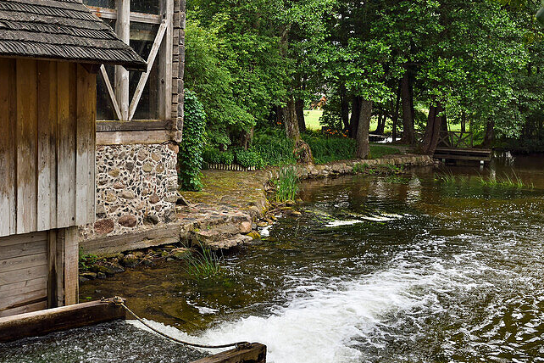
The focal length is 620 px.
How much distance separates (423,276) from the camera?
35.7ft

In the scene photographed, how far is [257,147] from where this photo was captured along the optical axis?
20.3m

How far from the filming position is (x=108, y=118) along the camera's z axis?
10.0 m

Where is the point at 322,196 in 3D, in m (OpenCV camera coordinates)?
(1.45, 0.43, 18.23)

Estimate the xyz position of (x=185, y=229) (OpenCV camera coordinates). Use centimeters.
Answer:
(-159, 88, 1132)

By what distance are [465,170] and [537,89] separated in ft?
16.2

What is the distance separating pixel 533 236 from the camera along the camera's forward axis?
46.0 ft

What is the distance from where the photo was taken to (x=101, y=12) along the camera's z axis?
9.87m

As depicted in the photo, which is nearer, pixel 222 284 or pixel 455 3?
pixel 222 284

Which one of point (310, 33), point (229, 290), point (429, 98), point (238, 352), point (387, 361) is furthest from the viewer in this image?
point (429, 98)

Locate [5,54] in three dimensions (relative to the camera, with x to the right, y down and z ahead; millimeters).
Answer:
(-2427, -1154, 5457)

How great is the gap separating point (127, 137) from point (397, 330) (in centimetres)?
525

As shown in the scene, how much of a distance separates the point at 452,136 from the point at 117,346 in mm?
29134

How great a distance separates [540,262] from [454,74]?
11.9m

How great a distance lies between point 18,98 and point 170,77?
4887mm

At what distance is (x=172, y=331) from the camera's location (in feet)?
25.5

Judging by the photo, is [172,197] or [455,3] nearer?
[172,197]

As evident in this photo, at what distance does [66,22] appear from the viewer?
20.8ft

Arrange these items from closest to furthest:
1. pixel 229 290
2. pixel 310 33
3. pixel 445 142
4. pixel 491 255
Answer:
pixel 229 290 → pixel 491 255 → pixel 310 33 → pixel 445 142

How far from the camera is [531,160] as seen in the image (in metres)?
30.7

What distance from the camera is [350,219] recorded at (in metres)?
15.2

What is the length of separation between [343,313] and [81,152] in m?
4.32
